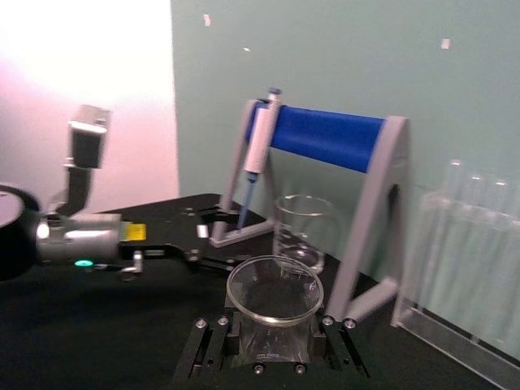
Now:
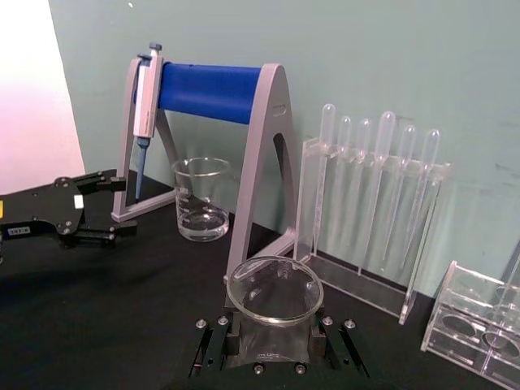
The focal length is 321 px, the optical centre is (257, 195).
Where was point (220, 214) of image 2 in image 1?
[314, 253]
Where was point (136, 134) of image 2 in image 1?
[246, 169]
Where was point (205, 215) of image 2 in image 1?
[300, 252]
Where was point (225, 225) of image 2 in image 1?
[320, 265]
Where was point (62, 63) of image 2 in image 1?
[175, 96]
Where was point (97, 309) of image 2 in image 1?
hidden
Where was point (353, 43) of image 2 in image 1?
[486, 98]
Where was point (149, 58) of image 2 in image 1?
[268, 102]
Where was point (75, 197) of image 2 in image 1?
[199, 226]
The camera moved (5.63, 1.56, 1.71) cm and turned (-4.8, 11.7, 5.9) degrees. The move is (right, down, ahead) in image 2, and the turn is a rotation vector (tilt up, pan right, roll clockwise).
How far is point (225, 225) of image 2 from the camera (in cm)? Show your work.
Same point in image 1: (320, 265)
Lens distortion: small
With the camera's turn undone = (320, 265) rotated by (4.8, -11.7, -5.9) degrees = (259, 233)
Parallax in x = 259 - 225 = 34 px
Pixels from centre = 259 - 257 = 2 px
Depth = (focal length × move right - pixels from centre × move ahead) / parallax = (321 × 5.63 - 2 × 1.71) / 34 = (1807.23 - 3.42) / 34 = 1803.81 / 34 = 53.1 cm
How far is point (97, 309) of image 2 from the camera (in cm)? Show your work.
Same point in image 1: hidden, so can't triangulate
Depth ≈ 37.9 cm
